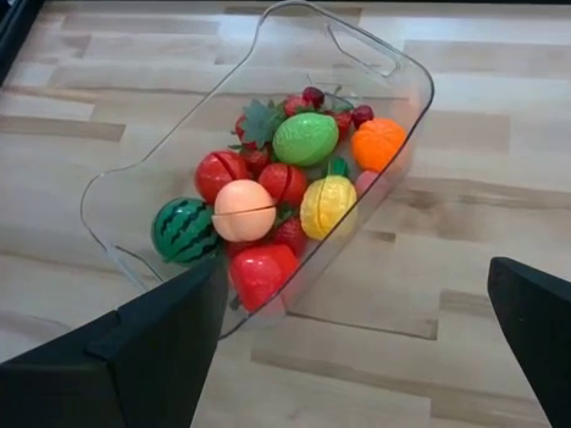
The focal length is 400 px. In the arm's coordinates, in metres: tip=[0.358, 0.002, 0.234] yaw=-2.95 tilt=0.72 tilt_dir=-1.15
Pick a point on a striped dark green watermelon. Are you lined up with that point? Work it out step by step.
Striped dark green watermelon: pixel (186, 240)
Spot straight below the gripper: (403, 322)
Offset right in the picture ≈ -0.175 m
Offset up in the picture ≈ 0.064 m
Picture right, in the arm's axes = (cos(yaw), sin(yaw)) = (cos(-2.95), sin(-2.95)) = (-0.982, -0.190)
Picture up, in the arm's axes = (-sin(yaw), cos(yaw)) = (0.190, -0.982)
Move = offset right · picture right + offset up · picture up = -0.175 · (-0.982, -0.190) + 0.064 · (0.190, -0.982) = (0.184, -0.030) m
Target = tip + move = (0.358, 0.002) + (0.184, -0.030) = (0.542, -0.028) m
Distance to move = √(0.184² + (-0.030)²) = 0.186 m
Lined up (within 0.02 m)? 0.186 ≥ 0.02, so no
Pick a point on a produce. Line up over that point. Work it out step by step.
Produce: pixel (305, 135)
Spot straight below the gripper: (403, 322)
Offset right in the picture ≈ -0.075 m
Offset up in the picture ≈ 0.156 m
Picture right, in the arm's axes = (cos(yaw), sin(yaw)) = (cos(-2.95), sin(-2.95)) = (-0.982, -0.190)
Picture up, in the arm's axes = (-sin(yaw), cos(yaw)) = (0.190, -0.982)
Move = offset right · picture right + offset up · picture up = -0.075 · (-0.982, -0.190) + 0.156 · (0.190, -0.982) = (0.103, -0.139) m
Target = tip + move = (0.358, 0.002) + (0.103, -0.139) = (0.461, -0.137) m
Distance to move = √(0.103² + (-0.139)²) = 0.173 m
Lined up before the move (within 0.02 m)? 0.173 ≥ 0.02, so no
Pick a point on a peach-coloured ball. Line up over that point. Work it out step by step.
Peach-coloured ball: pixel (243, 218)
Spot straight below the gripper: (403, 322)
Offset right in the picture ≈ -0.118 m
Offset up in the picture ≈ 0.076 m
Picture right, in the arm's axes = (cos(yaw), sin(yaw)) = (cos(-2.95), sin(-2.95)) = (-0.982, -0.190)
Picture up, in the arm's axes = (-sin(yaw), cos(yaw)) = (0.190, -0.982)
Move = offset right · picture right + offset up · picture up = -0.118 · (-0.982, -0.190) + 0.076 · (0.190, -0.982) = (0.130, -0.052) m
Target = tip + move = (0.358, 0.002) + (0.130, -0.052) = (0.488, -0.050) m
Distance to move = √(0.130² + (-0.052)²) = 0.140 m
Lined up before the move (within 0.02 m)? 0.140 ≥ 0.02, so no
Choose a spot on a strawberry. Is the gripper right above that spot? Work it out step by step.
Strawberry: pixel (289, 234)
Spot straight below the gripper: (403, 322)
Offset right in the picture ≈ -0.092 m
Offset up in the picture ≈ 0.072 m
Picture right, in the arm's axes = (cos(yaw), sin(yaw)) = (cos(-2.95), sin(-2.95)) = (-0.982, -0.190)
Picture up, in the arm's axes = (-sin(yaw), cos(yaw)) = (0.190, -0.982)
Move = offset right · picture right + offset up · picture up = -0.092 · (-0.982, -0.190) + 0.072 · (0.190, -0.982) = (0.104, -0.053) m
Target = tip + move = (0.358, 0.002) + (0.104, -0.053) = (0.462, -0.051) m
Distance to move = √(0.104² + (-0.053)²) = 0.117 m
Lined up (within 0.02 m)? 0.117 ≥ 0.02, so no
